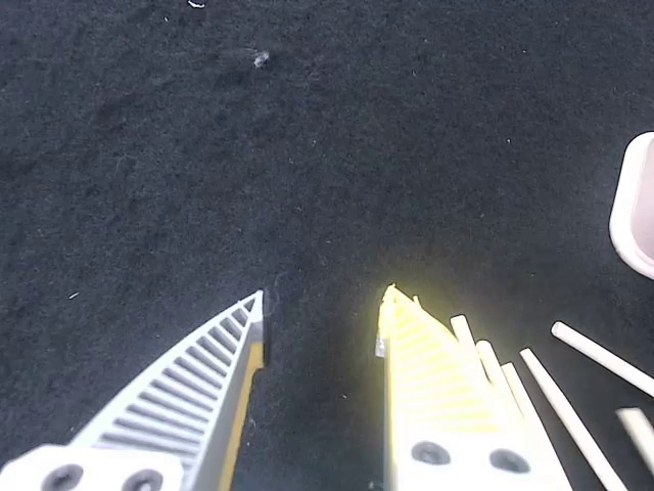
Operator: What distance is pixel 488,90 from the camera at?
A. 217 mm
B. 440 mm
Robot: A
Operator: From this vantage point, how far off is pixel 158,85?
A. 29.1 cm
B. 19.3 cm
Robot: B
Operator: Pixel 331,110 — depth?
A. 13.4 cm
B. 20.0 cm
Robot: B
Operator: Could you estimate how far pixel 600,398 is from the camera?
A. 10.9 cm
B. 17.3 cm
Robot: B
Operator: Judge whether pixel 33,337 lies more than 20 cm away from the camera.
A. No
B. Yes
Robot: A
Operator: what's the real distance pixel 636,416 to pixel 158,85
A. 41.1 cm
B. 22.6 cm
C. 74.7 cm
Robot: B
